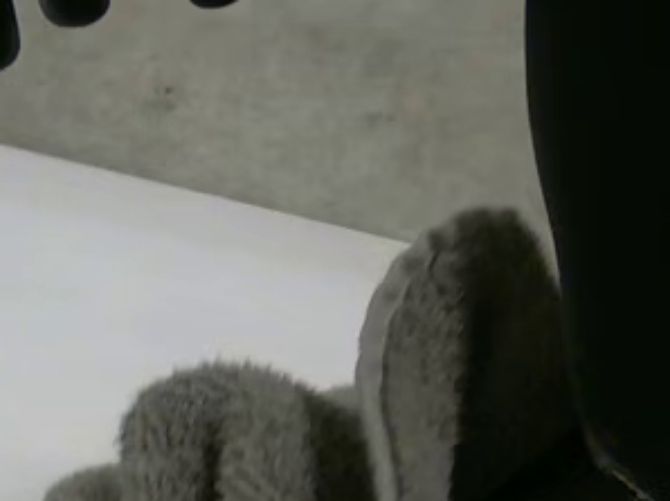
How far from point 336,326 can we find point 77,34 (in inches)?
12.28

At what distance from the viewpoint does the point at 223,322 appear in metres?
0.525

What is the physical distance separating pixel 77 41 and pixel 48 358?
14.34 inches

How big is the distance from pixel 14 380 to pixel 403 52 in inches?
21.54

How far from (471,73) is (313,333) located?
392 mm

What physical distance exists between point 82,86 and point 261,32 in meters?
0.159

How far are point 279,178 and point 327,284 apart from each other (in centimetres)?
17.0

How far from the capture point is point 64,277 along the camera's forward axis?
0.490 metres

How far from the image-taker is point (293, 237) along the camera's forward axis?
2.494 ft

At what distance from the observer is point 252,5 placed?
29.14 inches

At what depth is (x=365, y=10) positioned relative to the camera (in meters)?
0.790

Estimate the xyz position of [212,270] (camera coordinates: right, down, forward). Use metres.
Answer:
(-0.084, 0.014, 0.600)

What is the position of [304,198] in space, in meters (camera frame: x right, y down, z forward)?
(-0.030, -0.047, 0.832)

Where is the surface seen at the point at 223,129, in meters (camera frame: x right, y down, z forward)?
(-0.098, -0.105, 0.769)

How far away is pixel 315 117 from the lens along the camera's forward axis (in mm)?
806

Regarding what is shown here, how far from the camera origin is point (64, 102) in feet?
2.291

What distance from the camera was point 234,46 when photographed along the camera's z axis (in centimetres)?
74.7

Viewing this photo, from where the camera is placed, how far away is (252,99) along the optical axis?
77.2 centimetres
